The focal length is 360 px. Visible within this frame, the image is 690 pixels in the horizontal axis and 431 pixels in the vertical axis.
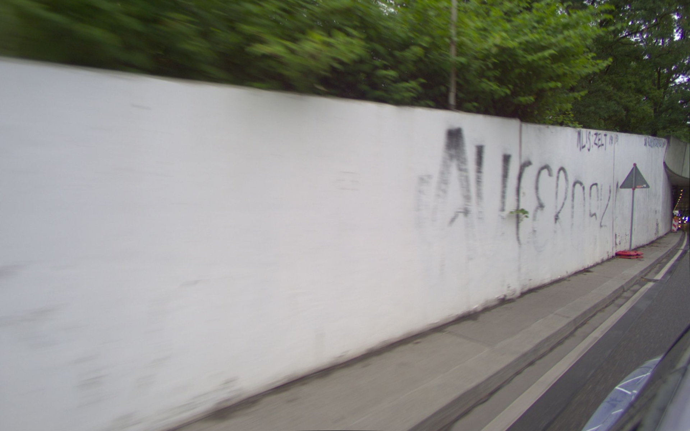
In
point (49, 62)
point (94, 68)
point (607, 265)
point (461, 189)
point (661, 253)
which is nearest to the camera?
point (49, 62)

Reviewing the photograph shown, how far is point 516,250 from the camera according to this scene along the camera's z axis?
5760mm

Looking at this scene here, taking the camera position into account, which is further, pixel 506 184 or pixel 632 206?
pixel 632 206

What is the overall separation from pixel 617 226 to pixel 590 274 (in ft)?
16.6

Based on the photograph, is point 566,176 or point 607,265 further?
point 607,265

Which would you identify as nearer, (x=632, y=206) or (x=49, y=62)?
(x=49, y=62)

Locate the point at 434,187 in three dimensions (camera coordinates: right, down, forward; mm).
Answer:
(1108, -272, 4206)

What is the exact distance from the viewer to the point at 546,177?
6.67 metres

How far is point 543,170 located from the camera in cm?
657

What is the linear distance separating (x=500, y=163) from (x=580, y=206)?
4.47 meters

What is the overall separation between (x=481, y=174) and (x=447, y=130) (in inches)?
39.7

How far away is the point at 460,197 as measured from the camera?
181 inches

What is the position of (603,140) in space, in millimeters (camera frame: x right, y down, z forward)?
(7274, -1876, 9875)

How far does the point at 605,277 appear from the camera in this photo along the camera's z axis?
7.62m

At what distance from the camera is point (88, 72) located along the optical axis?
1.94 m

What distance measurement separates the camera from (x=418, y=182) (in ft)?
13.1

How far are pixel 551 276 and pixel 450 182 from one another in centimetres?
391

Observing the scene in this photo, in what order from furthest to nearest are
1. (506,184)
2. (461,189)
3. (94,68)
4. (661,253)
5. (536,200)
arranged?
(661,253) > (536,200) > (506,184) > (461,189) > (94,68)

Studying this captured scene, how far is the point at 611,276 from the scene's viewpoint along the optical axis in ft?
25.8

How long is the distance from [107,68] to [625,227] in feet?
50.9

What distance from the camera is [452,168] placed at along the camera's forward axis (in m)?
4.47

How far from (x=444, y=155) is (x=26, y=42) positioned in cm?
379

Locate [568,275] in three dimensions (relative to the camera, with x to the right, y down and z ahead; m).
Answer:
(4.89, 1.31, 7.64)
